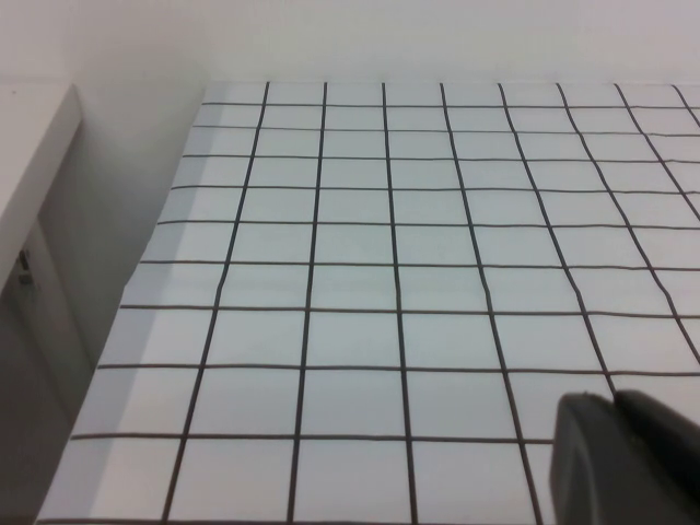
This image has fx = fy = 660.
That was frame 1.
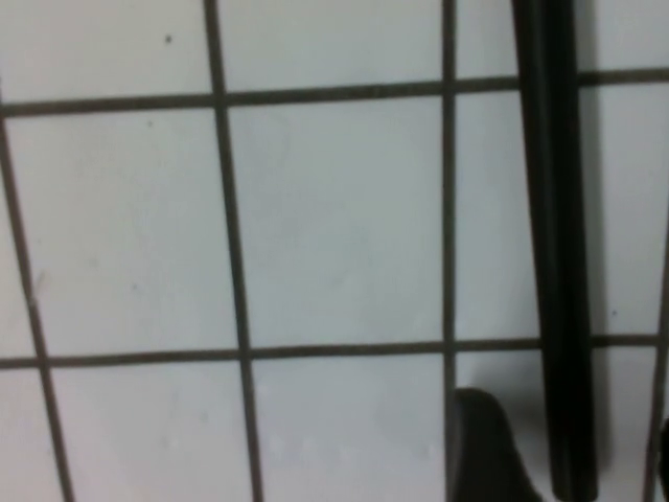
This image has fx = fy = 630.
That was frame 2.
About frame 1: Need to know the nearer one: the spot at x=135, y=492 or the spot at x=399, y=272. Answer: the spot at x=135, y=492
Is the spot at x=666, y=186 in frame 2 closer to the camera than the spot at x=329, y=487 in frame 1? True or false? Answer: true
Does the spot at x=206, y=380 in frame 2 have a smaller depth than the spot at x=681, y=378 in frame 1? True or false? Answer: true
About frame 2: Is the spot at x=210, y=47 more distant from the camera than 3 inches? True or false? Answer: true
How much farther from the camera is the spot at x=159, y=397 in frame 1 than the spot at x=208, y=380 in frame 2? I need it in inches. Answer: 7.9 inches
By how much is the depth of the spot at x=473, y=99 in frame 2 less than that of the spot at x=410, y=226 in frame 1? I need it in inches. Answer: 14.1 inches
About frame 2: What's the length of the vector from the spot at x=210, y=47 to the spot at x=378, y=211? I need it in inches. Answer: about 2.0 inches
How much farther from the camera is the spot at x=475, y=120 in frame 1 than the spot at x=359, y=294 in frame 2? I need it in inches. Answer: 18.5 inches
